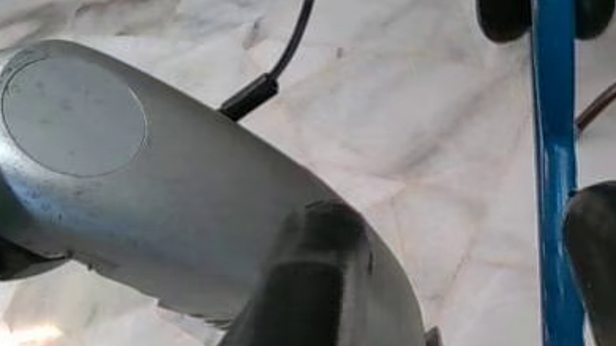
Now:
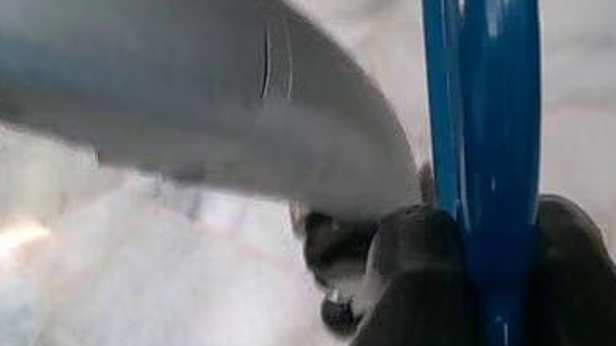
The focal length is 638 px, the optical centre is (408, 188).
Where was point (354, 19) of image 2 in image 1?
[385, 177]
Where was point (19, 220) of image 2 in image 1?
[48, 327]
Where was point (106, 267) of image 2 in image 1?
out of view
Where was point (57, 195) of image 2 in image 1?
[89, 306]
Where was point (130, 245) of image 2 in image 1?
out of view
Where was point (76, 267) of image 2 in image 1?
out of view
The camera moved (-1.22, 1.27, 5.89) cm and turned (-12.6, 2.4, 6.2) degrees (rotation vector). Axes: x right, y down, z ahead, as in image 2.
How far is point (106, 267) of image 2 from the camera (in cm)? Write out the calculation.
Match in image 1: out of view, so can't triangulate
Depth by eye ~ 90.5 cm
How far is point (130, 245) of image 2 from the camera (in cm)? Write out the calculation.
Match in image 1: out of view, so can't triangulate
Depth by eye ~ 91.1 cm
